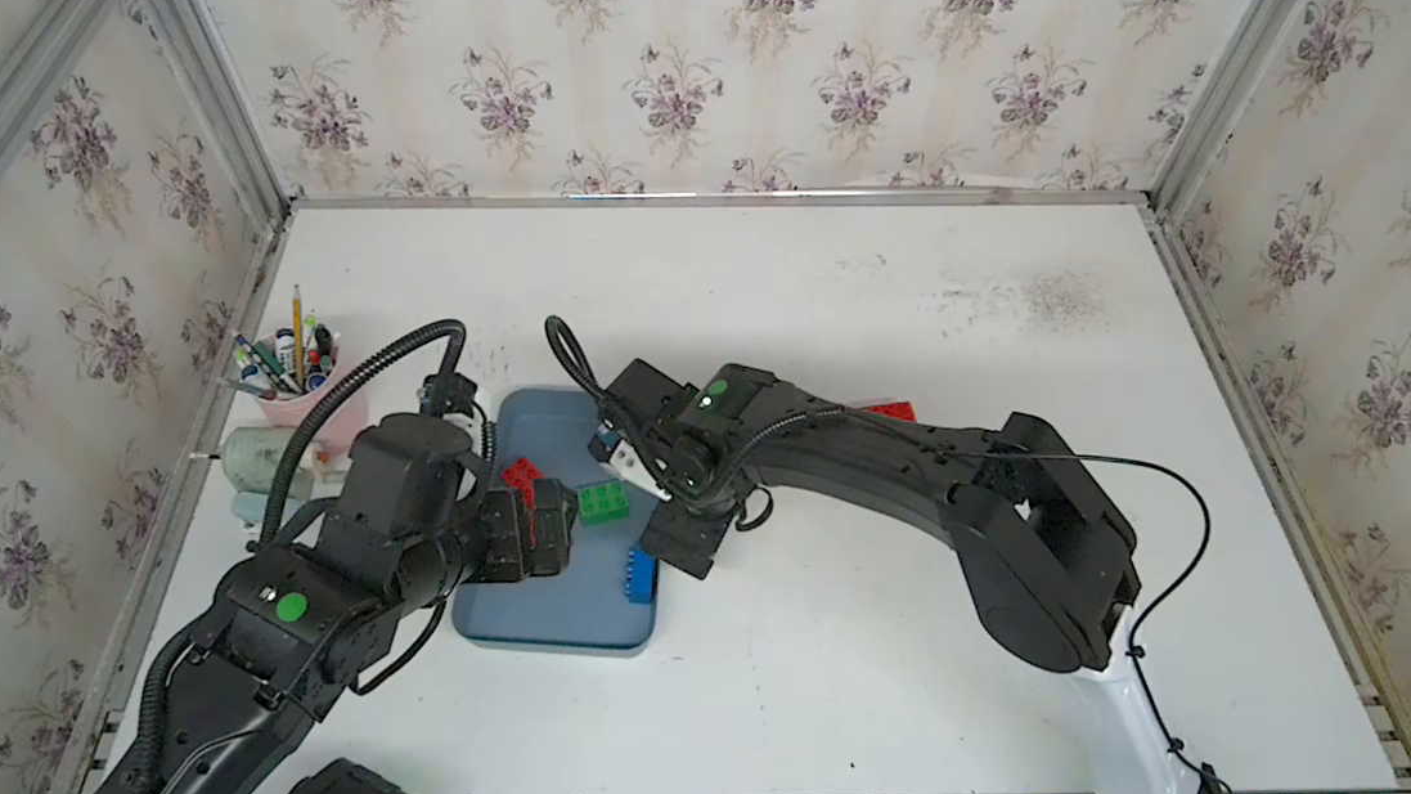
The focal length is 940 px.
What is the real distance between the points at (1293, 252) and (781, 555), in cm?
67.1
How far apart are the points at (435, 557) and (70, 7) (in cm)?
63.1
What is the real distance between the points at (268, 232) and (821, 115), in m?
0.753
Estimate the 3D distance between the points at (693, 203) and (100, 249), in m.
0.683
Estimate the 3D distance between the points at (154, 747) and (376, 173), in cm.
89.3
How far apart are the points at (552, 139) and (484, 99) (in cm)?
9.9
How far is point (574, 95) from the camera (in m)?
1.163
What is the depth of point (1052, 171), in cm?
127.6
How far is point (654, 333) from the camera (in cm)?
109.7
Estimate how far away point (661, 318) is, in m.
1.112
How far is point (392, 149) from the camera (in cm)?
122.0
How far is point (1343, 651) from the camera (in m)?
0.878
